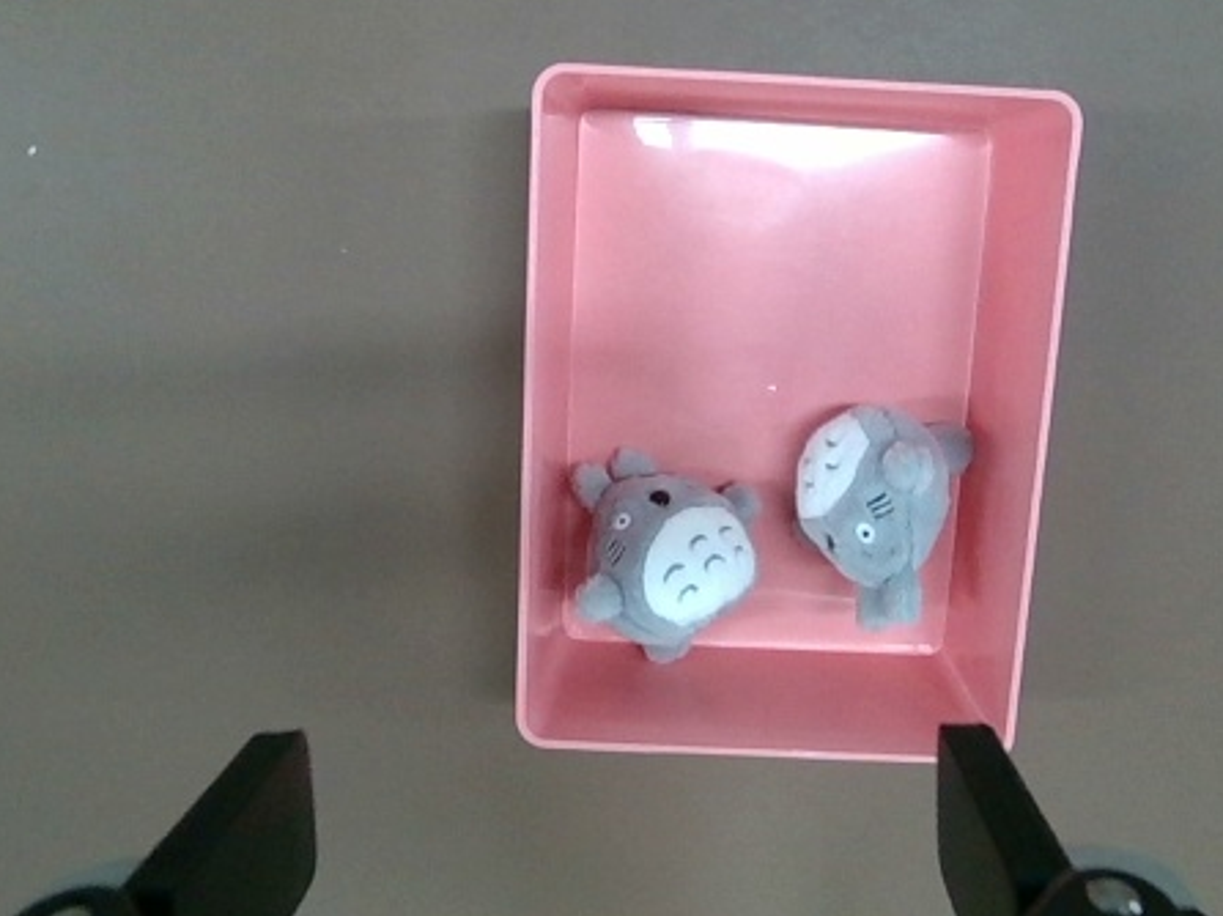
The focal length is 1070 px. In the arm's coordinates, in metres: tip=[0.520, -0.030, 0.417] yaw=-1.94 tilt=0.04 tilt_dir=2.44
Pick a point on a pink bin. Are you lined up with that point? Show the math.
Pink bin: pixel (771, 250)
Where the gripper would land: (677, 347)
Gap right in the image ≈ 0.051 m
Gap up in the image ≈ 0.052 m
Image right, in the arm's axes = (cos(yaw), sin(yaw)) = (cos(-1.94), sin(-1.94)) = (-0.361, -0.933)
Image up, in the arm's axes = (-sin(yaw), cos(yaw)) = (0.933, -0.361)
Move = gap right × image right + gap up × image up = 0.051 × (-0.361, -0.933) + 0.052 × (0.933, -0.361) = (0.030, -0.066) m
New position = tip + move = (0.520, -0.030) + (0.030, -0.066) = (0.550, -0.096) m
Length of the move = √(0.030² + (-0.066)²) = 0.072 m
Lined up (within 0.02 m)? 0.072 ≥ 0.02, so no
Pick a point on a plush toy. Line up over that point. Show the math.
Plush toy: pixel (673, 552)
Where the gripper would land: (677, 347)
Gap right in the image ≈ -0.003 m
Gap up in the image ≈ -0.092 m
Image right, in the arm's axes = (cos(yaw), sin(yaw)) = (cos(-1.94), sin(-1.94)) = (-0.361, -0.933)
Image up, in the arm's axes = (-sin(yaw), cos(yaw)) = (0.933, -0.361)
Move = gap right × image right + gap up × image up = -0.003 × (-0.361, -0.933) + (-0.092) × (0.933, -0.361) = (-0.085, 0.036) m
New position = tip + move = (0.520, -0.030) + (-0.085, 0.036) = (0.435, 0.006) m
Length of the move = √((-0.085)² + 0.036²) = 0.092 m
Lined up to begin with (within 0.02 m)? 0.092 ≥ 0.02, so no
